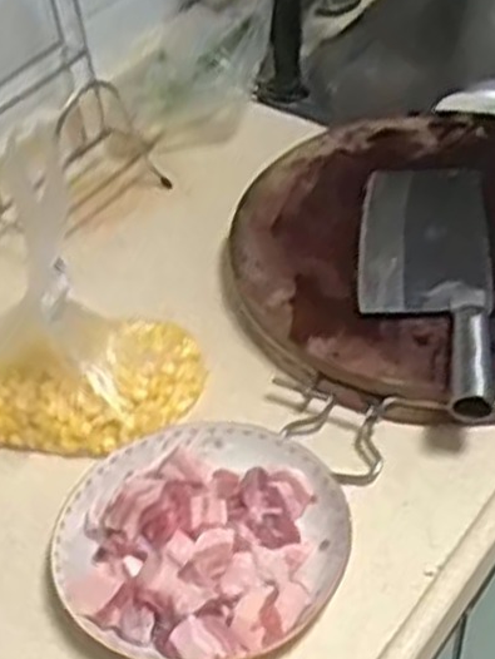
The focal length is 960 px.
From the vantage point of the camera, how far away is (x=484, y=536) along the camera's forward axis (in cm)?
67.3

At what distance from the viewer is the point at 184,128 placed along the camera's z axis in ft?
3.554

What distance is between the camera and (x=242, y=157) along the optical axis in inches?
42.34

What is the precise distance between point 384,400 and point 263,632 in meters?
0.226

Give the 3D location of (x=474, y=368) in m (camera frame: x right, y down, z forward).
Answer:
(0.166, 0.029, 0.698)

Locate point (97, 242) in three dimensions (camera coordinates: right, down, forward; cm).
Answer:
(-14.6, -8.1, 100.4)

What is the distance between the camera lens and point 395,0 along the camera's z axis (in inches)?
48.75

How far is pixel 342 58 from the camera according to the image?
52.54 inches

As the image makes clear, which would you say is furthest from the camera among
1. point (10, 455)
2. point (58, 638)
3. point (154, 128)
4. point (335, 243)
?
point (154, 128)

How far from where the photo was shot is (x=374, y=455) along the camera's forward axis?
0.738 metres

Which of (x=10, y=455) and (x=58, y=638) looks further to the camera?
(x=10, y=455)

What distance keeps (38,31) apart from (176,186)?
7.17 inches

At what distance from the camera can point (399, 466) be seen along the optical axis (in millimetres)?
741

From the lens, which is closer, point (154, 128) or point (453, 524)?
point (453, 524)

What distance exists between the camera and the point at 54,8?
0.981m

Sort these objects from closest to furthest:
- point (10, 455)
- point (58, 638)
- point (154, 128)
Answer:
point (58, 638), point (10, 455), point (154, 128)

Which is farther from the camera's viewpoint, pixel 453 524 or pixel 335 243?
pixel 335 243

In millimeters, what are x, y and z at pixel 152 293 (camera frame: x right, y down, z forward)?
(-89, -30, 953)

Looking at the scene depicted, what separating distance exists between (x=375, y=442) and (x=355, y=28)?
0.717 metres

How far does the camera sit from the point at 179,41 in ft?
3.646

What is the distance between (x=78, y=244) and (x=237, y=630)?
1.676 feet

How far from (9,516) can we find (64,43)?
48.5cm

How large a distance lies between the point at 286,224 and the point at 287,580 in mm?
390
